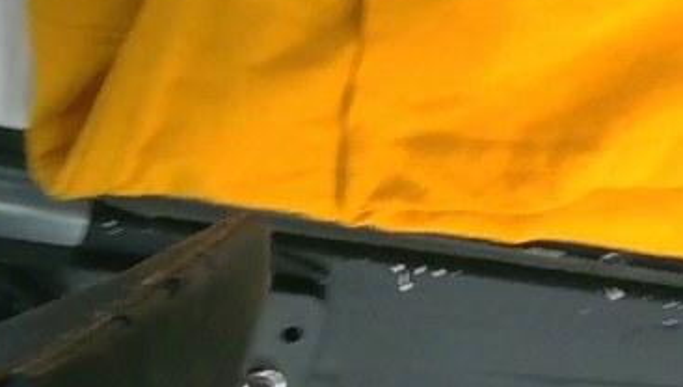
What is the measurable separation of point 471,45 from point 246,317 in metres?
0.111

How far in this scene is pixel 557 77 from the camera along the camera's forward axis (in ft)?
0.758

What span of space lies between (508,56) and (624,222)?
7.7 centimetres

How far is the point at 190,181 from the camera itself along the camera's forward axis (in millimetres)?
218

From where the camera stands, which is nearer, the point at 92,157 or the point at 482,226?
the point at 92,157

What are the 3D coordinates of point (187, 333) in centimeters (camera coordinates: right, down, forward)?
(-2.1, 2.0, 12.1)

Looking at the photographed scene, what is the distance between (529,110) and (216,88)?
0.297ft

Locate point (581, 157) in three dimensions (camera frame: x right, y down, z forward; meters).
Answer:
(0.076, -0.011, 0.244)

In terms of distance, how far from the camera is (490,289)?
0.897 ft

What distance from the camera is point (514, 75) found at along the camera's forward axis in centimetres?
22.9

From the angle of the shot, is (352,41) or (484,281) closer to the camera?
(352,41)

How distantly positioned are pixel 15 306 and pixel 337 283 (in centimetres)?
8.9

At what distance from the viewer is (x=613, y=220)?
25.9 cm

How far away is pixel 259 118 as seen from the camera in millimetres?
215

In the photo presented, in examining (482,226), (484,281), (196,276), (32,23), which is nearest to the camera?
(196,276)

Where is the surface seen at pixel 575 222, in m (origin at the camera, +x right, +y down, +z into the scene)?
(0.077, 0.010, 0.255)

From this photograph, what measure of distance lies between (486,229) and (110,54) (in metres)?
0.116

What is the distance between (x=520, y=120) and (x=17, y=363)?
0.174 m

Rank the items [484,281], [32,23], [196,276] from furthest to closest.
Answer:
[484,281] → [32,23] → [196,276]

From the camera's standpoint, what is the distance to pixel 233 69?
207 mm

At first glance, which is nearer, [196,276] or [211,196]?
[196,276]

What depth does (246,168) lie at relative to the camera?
0.723 feet

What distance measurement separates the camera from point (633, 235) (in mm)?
264
